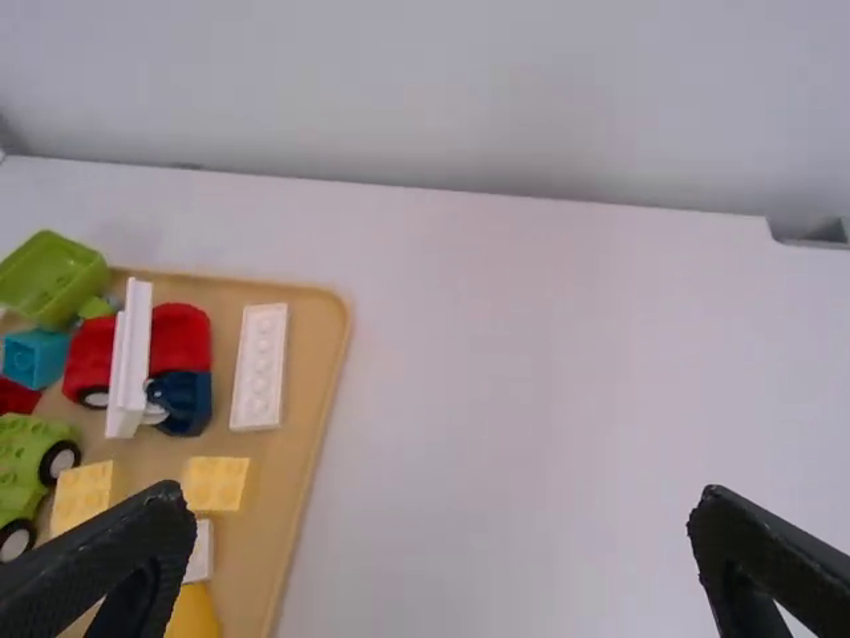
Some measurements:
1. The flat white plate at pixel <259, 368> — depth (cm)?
36.0 cm
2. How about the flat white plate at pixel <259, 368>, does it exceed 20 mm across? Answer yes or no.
Yes
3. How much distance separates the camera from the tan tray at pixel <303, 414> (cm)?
35.0 cm
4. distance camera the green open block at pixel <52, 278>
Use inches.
15.2 in
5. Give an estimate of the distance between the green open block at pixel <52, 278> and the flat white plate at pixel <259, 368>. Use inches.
7.1 in
